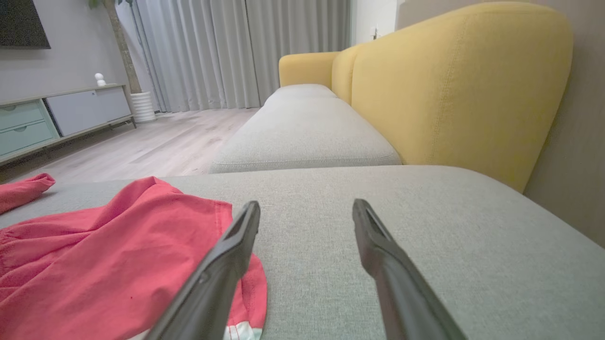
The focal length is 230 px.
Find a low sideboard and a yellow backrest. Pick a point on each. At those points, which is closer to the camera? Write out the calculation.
Low sideboard: at (56, 113), depth ≈ 179.7 cm
Yellow backrest: at (453, 84), depth ≈ 50.3 cm
Depths: 50.3 < 179.7
Closer: yellow backrest
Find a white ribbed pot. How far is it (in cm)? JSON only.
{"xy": [142, 106], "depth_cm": 290.9}
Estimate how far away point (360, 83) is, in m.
1.260
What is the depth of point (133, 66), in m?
2.905
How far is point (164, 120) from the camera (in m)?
3.055
